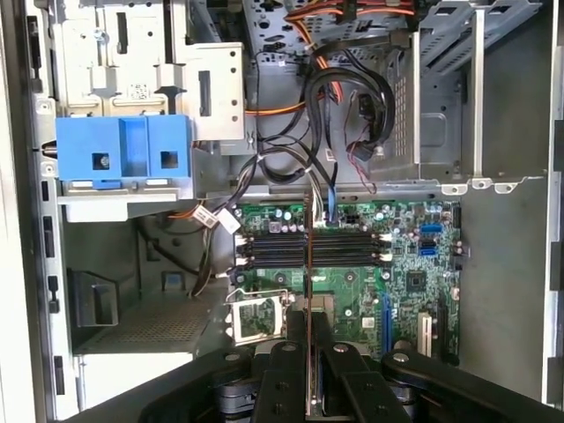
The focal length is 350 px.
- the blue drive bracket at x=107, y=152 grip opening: 0.04 metres
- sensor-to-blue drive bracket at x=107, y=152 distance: 0.21 metres
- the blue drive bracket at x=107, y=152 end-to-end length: 0.08 metres
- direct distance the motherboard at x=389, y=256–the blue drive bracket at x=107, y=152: 0.27 metres
